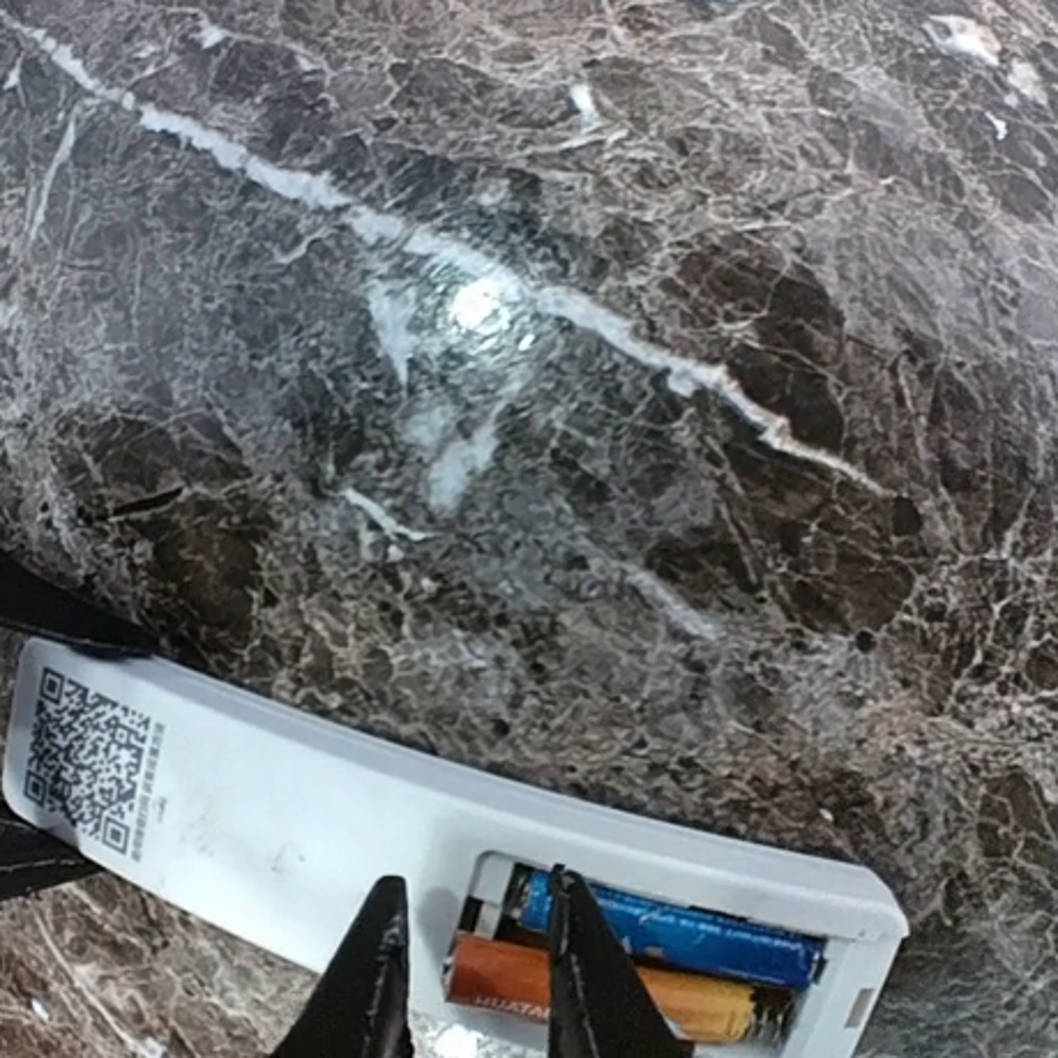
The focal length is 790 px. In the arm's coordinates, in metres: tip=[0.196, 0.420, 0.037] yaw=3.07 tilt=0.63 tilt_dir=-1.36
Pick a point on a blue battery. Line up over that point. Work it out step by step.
Blue battery: at (692, 941)
Where the gripper would land: (511, 853)
Error right in the image ≈ 0.029 m
Error up in the image ≈ -0.007 m
Image right, in the arm's axes = (cos(yaw), sin(yaw)) = (cos(3.07), sin(3.07)) = (-0.997, 0.072)
Image up, in the arm's axes = (-sin(yaw), cos(yaw)) = (-0.072, -0.997)
Move = error right · image right + error up · image up = 0.029 · (-0.997, 0.072) + (-0.007) · (-0.072, -0.997) = (-0.028, 0.009) m
Goal = tip + move = (0.196, 0.420) + (-0.028, 0.009) = (0.168, 0.429) m
Distance to move = √((-0.028)² + 0.009²) = 0.029 m
Lined up before moving (within 0.02 m)? 0.029 ≥ 0.02, so no
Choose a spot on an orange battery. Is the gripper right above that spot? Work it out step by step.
Orange battery: at (718, 1010)
Where the gripper would land: (511, 853)
Error right in the image ≈ 0.032 m
Error up in the image ≈ -0.019 m
Image right, in the arm's axes = (cos(yaw), sin(yaw)) = (cos(3.07), sin(3.07)) = (-0.997, 0.072)
Image up, in the arm's axes = (-sin(yaw), cos(yaw)) = (-0.072, -0.997)
Move = error right · image right + error up · image up = 0.032 · (-0.997, 0.072) + (-0.019) · (-0.072, -0.997) = (-0.031, 0.021) m
Goal = tip + move = (0.196, 0.420) + (-0.031, 0.021) = (0.165, 0.441) m
Distance to move = √((-0.031)² + 0.021²) = 0.037 m
Lined up (within 0.02 m)? 0.037 ≥ 0.02, so no
